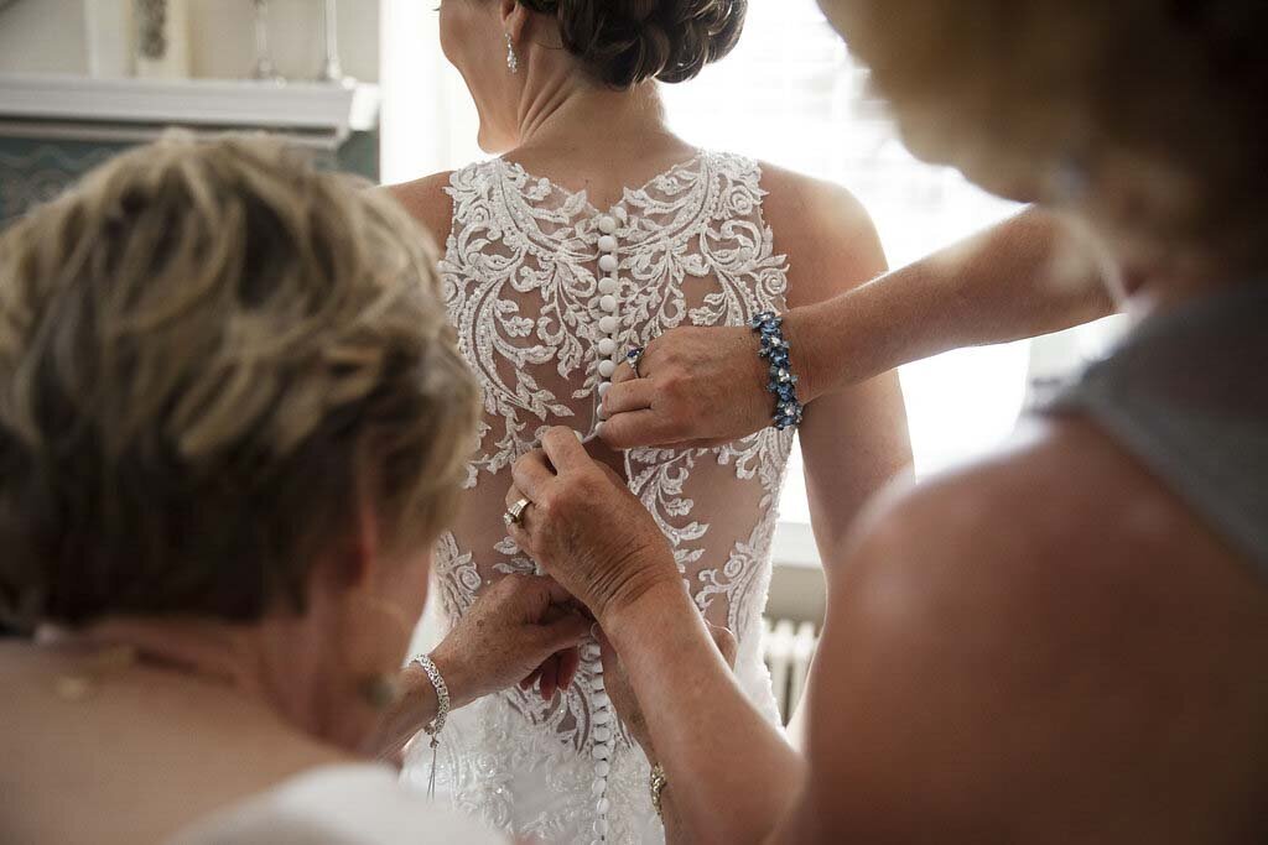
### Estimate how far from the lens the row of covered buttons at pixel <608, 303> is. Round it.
I'd say 112 cm.

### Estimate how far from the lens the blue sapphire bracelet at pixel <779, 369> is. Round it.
I'd say 109 cm.

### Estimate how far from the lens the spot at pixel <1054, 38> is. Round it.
I'd say 66 cm.

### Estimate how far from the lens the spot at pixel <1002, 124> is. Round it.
I'd say 68 cm.

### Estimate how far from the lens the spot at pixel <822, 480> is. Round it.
I'd say 120 cm.

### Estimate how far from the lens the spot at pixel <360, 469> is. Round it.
I'd say 73 cm.

